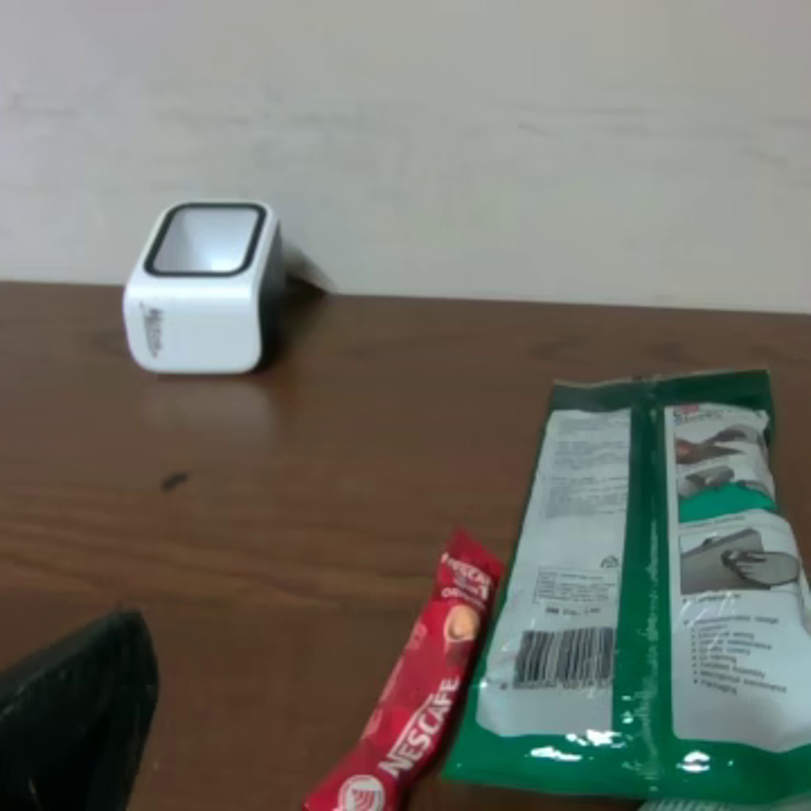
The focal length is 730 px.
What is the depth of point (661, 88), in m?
0.54
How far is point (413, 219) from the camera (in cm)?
59.9
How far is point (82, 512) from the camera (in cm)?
37.4
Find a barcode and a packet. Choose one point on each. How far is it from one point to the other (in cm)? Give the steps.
Barcode: at (566, 656), depth ≈ 27.1 cm
Packet: at (399, 755), depth ≈ 25.0 cm
Gap in the image plane ≈ 6.5 cm
Depth gap = 27.1 - 25.0 = 2.1 cm
Distance = √(gap in the image plane² + depth gap²) = √(6.5² + 2.1²) = 6.8 cm
